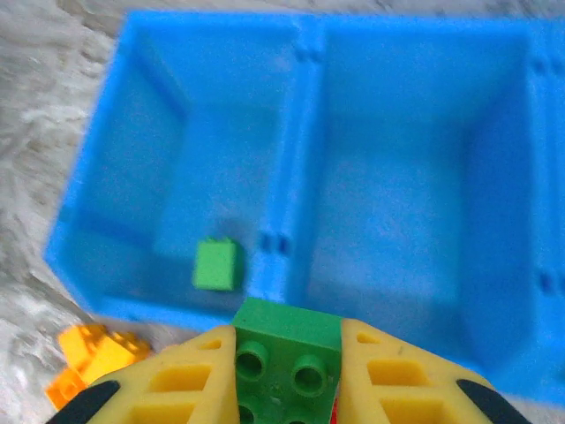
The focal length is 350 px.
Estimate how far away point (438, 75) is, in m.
0.258
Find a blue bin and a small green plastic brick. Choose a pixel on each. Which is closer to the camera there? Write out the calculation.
Blue bin: pixel (380, 156), depth ≈ 32.4 cm
Small green plastic brick: pixel (218, 271), depth ≈ 28.3 cm
Comparison: 28.3 < 32.4
Answer: small green plastic brick
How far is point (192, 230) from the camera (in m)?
0.331
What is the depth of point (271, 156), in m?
0.340
